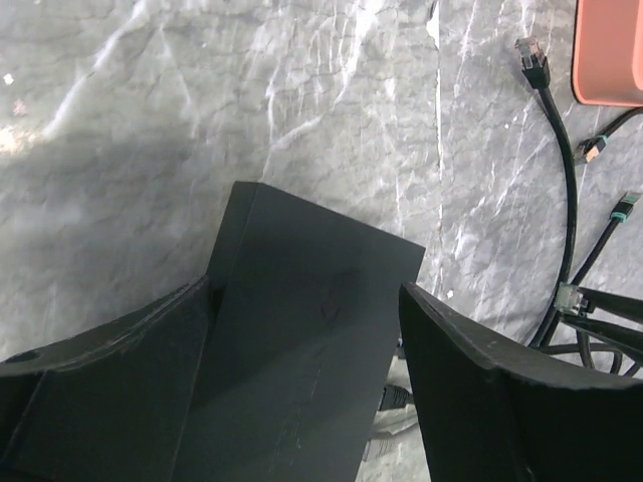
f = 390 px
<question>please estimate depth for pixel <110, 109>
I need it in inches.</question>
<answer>5.5</answer>
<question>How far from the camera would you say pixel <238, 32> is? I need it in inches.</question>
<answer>6.3</answer>
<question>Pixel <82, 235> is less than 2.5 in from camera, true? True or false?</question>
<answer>False.</answer>
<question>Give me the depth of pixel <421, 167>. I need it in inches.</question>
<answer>9.0</answer>
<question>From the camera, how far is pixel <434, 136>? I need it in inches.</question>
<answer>9.0</answer>
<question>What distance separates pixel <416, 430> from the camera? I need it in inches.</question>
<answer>10.3</answer>
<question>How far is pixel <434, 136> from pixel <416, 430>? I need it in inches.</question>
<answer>7.5</answer>
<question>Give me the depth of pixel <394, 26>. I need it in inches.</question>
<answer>8.0</answer>
